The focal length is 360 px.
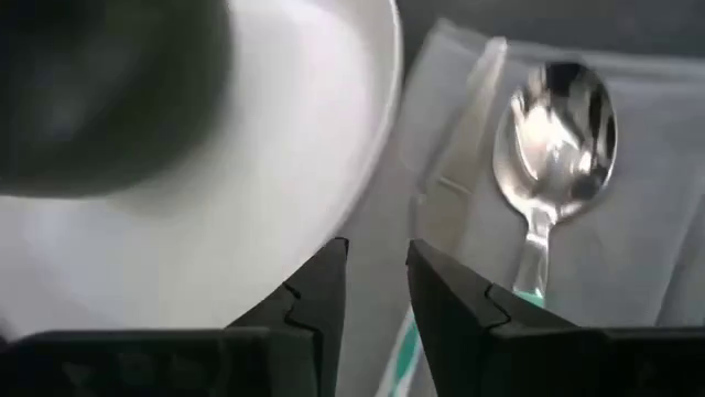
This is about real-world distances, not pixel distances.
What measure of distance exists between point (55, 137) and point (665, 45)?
23.6cm

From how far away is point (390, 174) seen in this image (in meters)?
0.15

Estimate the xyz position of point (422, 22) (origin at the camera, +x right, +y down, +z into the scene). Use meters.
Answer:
(0.037, -0.089, 0.184)

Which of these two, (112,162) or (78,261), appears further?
(78,261)

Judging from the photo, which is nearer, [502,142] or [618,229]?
[618,229]

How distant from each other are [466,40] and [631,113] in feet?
0.24

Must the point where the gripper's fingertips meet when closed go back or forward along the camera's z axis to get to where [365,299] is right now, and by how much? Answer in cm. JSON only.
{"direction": "forward", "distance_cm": 3.1}

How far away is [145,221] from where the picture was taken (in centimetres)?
19.9

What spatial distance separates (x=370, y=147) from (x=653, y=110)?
106 mm

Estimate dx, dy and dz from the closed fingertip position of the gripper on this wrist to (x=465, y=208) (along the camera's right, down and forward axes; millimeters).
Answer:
(34, -13, 29)

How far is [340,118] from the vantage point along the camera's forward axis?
6.90 inches

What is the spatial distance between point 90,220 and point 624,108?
0.891ft

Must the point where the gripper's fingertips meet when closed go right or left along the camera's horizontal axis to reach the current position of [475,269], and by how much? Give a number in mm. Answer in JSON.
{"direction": "right", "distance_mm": 35}

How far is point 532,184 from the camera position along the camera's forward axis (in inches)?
5.17

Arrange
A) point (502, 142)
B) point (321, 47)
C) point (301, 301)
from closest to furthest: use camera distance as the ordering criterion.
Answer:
point (301, 301) < point (502, 142) < point (321, 47)

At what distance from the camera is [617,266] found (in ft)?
0.38

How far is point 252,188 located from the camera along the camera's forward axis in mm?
181

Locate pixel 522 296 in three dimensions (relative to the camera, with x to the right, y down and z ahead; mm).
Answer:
(58, 34, 120)

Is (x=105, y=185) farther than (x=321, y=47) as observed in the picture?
No

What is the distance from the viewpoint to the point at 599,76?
0.14m

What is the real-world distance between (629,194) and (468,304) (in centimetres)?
9.2

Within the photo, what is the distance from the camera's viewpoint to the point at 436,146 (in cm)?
15.1

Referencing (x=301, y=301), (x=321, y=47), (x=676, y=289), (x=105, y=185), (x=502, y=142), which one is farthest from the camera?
(x=321, y=47)

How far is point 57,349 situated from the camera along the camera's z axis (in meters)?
0.03

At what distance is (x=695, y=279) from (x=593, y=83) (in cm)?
7.4

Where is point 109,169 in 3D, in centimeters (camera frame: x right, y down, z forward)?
(-10.4, -1.2, 15.4)

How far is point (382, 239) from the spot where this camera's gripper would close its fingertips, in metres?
0.04
